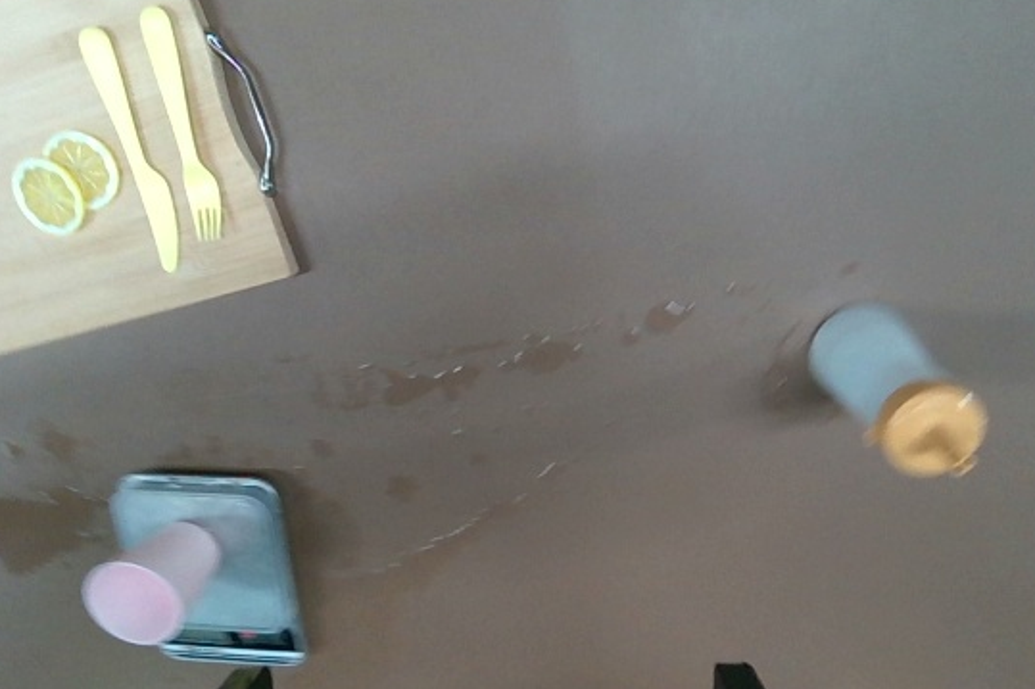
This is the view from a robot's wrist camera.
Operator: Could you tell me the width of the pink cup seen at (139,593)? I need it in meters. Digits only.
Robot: 0.072
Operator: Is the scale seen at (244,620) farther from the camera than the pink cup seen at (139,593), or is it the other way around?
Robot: scale
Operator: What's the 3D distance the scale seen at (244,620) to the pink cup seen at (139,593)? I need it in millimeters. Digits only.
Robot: 129
